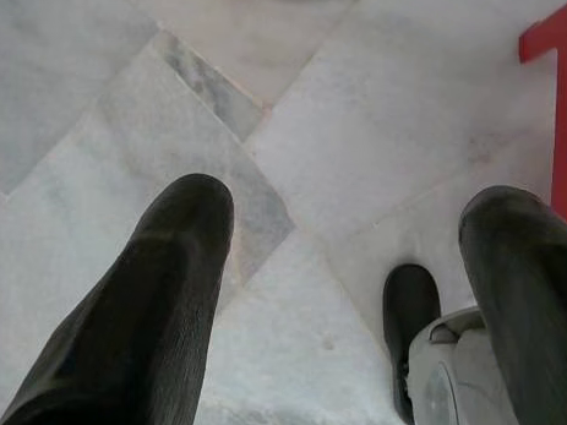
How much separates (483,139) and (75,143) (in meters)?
0.545

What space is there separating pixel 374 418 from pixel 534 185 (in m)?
0.353

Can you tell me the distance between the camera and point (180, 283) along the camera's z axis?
7.0cm

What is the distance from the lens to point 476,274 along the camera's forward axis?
9.5 cm

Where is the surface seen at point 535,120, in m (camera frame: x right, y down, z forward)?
(0.322, -0.117, 0.607)

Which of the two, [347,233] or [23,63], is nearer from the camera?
[347,233]

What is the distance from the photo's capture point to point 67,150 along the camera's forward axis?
0.693 m

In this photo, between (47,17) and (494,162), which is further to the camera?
(47,17)

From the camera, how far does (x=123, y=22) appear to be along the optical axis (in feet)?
2.269

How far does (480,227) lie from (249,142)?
0.576 metres

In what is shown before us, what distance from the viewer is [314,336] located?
0.626 meters

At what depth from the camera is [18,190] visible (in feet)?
2.296

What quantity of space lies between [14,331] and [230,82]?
0.441 m

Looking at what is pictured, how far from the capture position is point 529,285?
2.85 inches

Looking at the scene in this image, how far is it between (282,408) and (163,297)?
60.8 cm

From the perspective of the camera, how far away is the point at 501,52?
24.33 inches

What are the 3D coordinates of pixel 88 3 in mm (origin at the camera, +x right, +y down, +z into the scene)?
(-274, -296, 701)

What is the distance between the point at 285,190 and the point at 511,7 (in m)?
0.381

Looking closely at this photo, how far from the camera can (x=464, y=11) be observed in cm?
62.7

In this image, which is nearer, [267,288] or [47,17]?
[267,288]

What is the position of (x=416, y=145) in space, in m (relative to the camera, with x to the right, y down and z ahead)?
(0.172, -0.087, 0.626)
